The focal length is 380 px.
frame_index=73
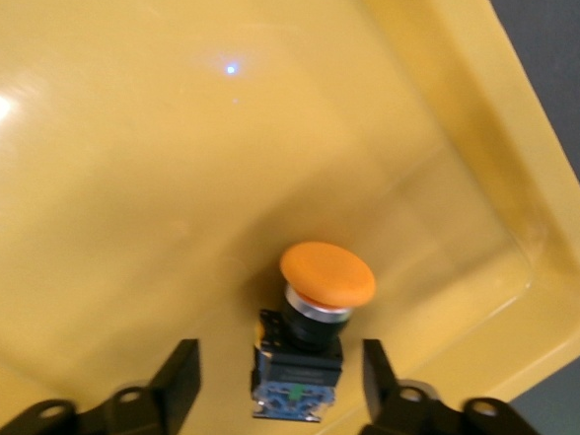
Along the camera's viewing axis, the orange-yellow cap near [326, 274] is 14.5 cm out.
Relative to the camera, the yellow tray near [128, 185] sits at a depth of 15.2 cm.
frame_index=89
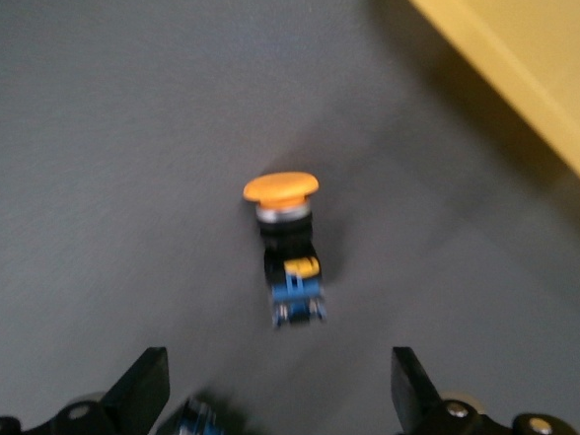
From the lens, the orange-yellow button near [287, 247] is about 20.0 cm away.
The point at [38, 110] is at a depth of 19.6 cm.
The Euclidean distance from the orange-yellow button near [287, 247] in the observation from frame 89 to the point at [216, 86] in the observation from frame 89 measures 9.2 cm.
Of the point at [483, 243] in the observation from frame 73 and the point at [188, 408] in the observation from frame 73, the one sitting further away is the point at [483, 243] in the observation from frame 73.
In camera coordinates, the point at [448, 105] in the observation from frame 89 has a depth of 21.3 cm.
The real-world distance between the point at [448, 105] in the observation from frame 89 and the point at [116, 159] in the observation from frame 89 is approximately 18.4 cm.
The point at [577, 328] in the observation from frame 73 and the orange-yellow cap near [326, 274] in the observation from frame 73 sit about 12.9 cm from each other.
